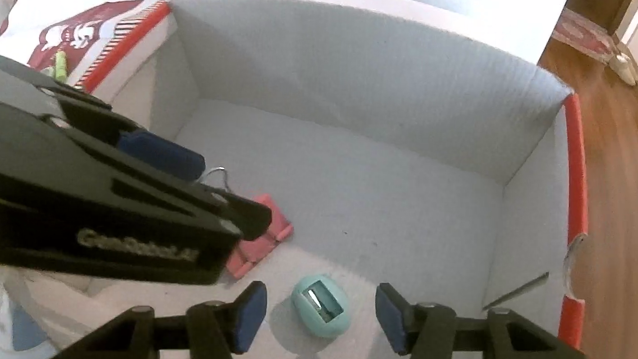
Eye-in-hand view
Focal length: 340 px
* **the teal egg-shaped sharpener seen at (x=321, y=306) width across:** 1 in
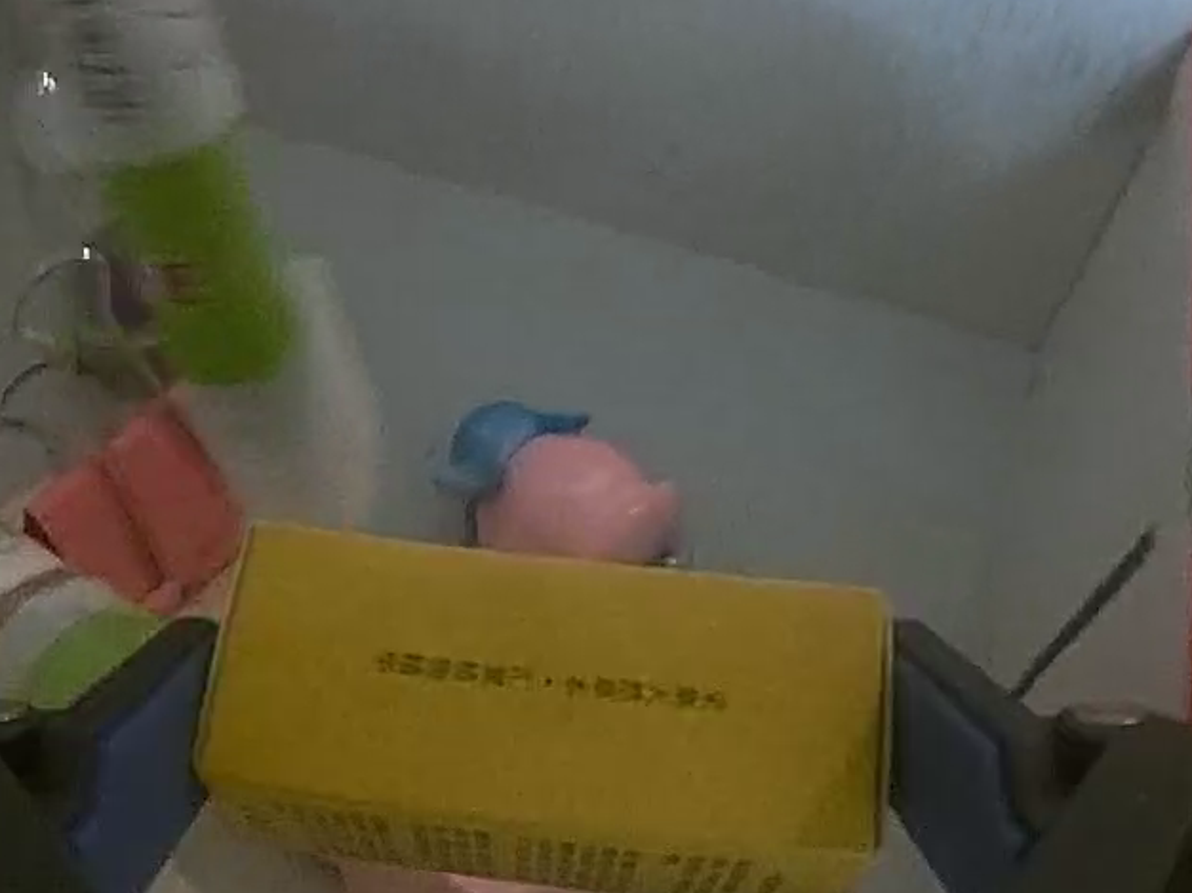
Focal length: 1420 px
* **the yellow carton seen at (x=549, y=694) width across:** 1 in
